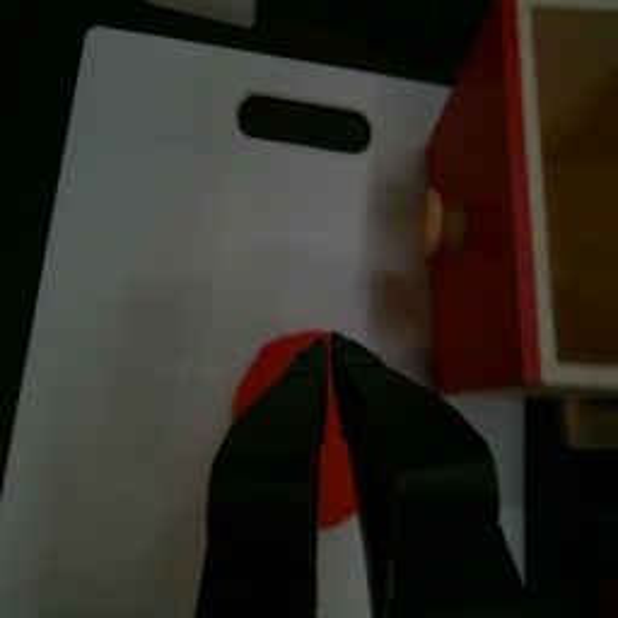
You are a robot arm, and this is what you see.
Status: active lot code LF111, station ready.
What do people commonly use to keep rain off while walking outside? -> An umbrella
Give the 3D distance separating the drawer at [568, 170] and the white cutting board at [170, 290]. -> 26.9 centimetres
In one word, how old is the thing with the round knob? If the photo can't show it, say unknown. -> Unknown
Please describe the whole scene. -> A dark gripper points down over a white board with a slot-shaped handle hole, and a flat red shape lies beneath its fingers. To the right is an open red drawer with a round knob. The lighting is dim and the surroundings are mostly black.
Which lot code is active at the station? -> LF111
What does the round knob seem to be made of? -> Light-coloured wood
